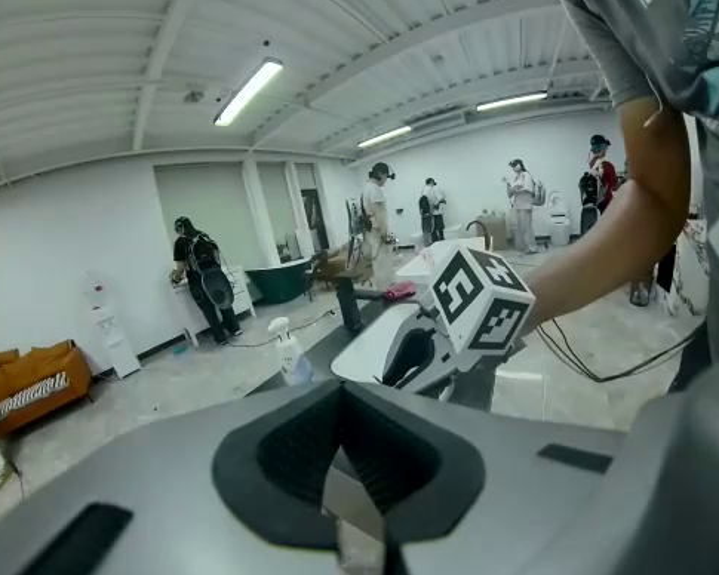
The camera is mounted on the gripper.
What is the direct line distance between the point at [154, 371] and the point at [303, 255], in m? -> Roughly 3.34 m.
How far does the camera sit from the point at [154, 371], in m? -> Roughly 1.88 m.
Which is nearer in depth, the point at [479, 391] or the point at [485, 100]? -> The point at [479, 391].
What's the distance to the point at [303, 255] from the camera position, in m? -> Roughly 4.56 m.
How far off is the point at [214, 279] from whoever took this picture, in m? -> Roughly 2.27 m.
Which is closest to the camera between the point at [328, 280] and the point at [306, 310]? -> The point at [306, 310].
